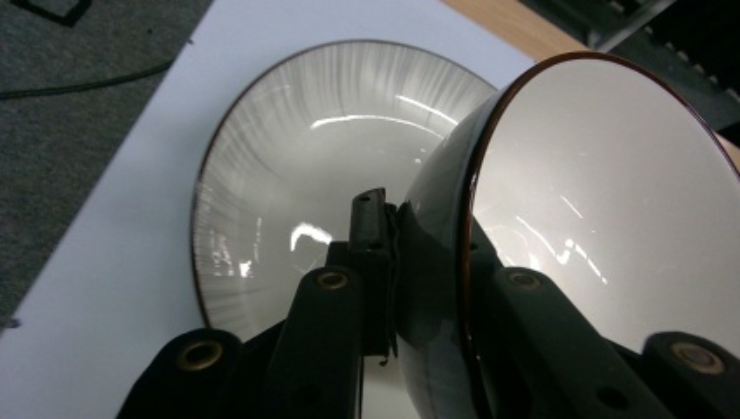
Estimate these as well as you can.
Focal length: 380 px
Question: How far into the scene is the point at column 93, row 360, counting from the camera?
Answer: 11.6 centimetres.

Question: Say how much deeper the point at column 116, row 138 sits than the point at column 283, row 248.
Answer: 59.2 centimetres.

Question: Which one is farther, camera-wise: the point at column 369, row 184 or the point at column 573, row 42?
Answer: The point at column 573, row 42.

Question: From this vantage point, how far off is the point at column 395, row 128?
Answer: 18.4 centimetres.

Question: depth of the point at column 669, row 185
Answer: 16.0 centimetres.

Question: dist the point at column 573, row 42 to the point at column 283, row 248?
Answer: 34.6 centimetres.

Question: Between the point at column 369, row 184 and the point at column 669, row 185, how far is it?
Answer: 12.9 centimetres.

